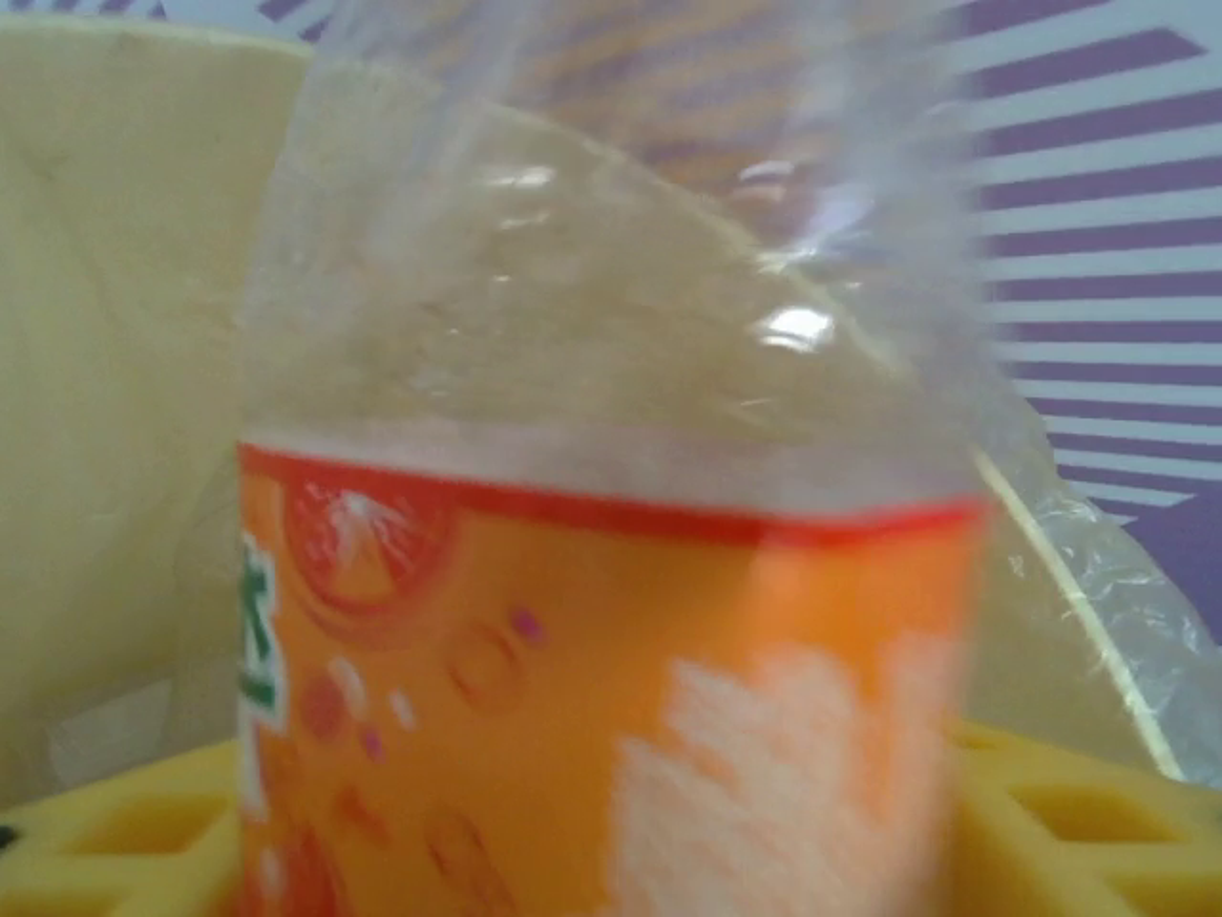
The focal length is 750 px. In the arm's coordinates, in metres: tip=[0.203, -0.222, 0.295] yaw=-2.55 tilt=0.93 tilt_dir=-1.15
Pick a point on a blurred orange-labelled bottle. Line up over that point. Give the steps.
Blurred orange-labelled bottle: pixel (611, 652)
Spot straight below the gripper: (613, 744)
Offset right in the image ≈ -0.010 m
Offset up in the image ≈ 0.001 m
Image right, in the arm's axes = (cos(yaw), sin(yaw)) = (cos(-2.55), sin(-2.55)) = (-0.830, -0.558)
Image up, in the arm's axes = (-sin(yaw), cos(yaw)) = (0.558, -0.830)
Move = offset right × image right + offset up × image up = -0.010 × (-0.830, -0.558) + 0.001 × (0.558, -0.830) = (0.009, 0.005) m
New position = tip + move = (0.203, -0.222) + (0.009, 0.005) = (0.212, -0.217) m
Distance to move = √(0.009² + 0.005²) = 0.010 m
Lined up to begin with (within 0.02 m)? 0.010 < 0.02, so yes
